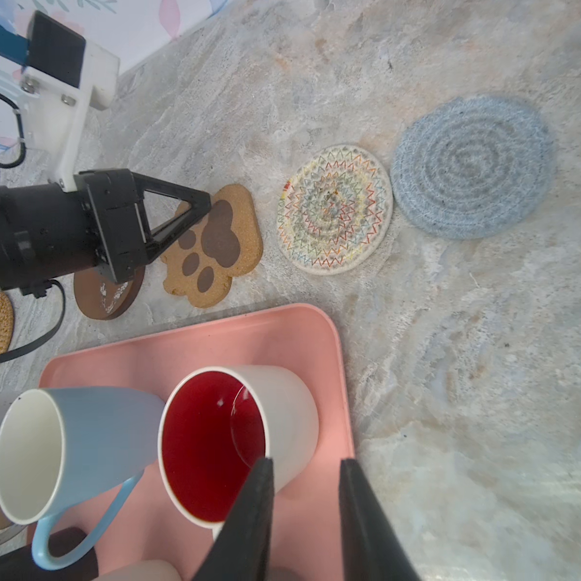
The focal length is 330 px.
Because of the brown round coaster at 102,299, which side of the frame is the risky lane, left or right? Left
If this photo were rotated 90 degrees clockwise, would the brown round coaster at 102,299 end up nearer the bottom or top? Top
